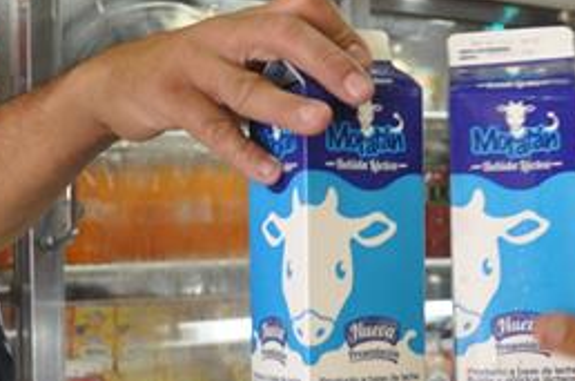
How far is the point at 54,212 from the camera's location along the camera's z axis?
2368 millimetres

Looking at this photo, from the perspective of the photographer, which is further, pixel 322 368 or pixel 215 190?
pixel 215 190

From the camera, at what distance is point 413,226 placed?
2.44ft

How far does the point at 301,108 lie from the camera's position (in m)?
0.65

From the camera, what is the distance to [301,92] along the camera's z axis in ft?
2.23

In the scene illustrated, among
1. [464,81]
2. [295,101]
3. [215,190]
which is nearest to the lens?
[295,101]

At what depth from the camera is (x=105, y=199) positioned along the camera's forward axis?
2.77m

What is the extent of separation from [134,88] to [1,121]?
16 centimetres

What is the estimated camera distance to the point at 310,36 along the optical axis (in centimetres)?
65

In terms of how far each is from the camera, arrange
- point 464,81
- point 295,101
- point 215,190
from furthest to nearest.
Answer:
point 215,190
point 464,81
point 295,101

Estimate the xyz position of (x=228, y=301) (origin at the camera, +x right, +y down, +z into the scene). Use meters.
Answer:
(-0.15, 0.28, 2.92)

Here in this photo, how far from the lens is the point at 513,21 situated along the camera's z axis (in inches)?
122

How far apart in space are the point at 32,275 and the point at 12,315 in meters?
0.10

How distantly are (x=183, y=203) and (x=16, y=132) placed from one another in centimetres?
207

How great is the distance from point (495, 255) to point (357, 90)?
176 mm

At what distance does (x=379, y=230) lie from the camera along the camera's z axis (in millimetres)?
724

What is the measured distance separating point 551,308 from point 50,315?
1.76m

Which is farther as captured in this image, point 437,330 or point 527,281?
point 437,330

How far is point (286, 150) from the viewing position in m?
0.71

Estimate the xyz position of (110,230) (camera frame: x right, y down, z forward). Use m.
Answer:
(-0.42, 0.10, 2.75)

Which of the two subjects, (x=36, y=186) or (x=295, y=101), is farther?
(x=36, y=186)

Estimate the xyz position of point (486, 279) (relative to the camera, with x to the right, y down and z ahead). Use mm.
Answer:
(134, 60, 760)

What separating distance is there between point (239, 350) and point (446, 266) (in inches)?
24.1
